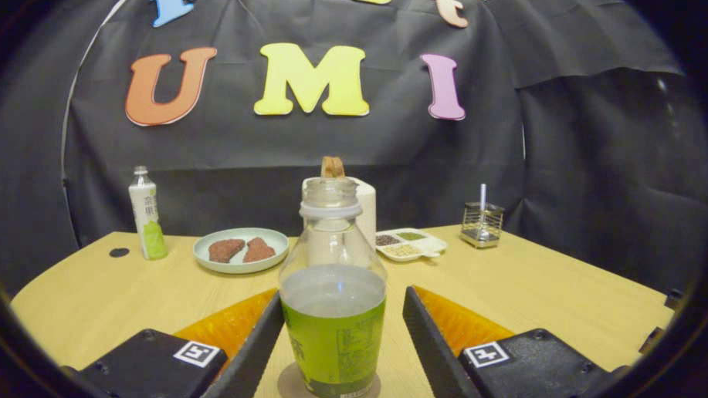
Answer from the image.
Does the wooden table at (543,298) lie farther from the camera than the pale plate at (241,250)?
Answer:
No.
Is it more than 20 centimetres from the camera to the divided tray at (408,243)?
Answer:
Yes.
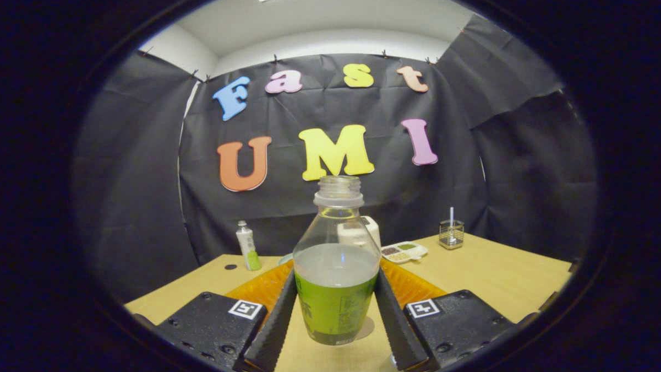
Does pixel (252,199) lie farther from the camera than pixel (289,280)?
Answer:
Yes.
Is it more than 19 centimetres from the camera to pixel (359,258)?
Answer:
No.
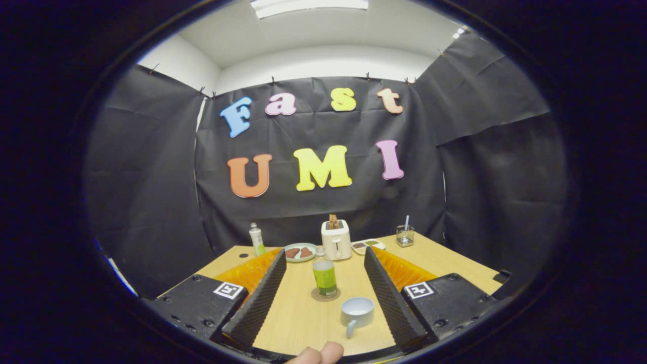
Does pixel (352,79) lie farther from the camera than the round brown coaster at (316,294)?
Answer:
Yes.
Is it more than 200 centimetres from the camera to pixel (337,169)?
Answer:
No.
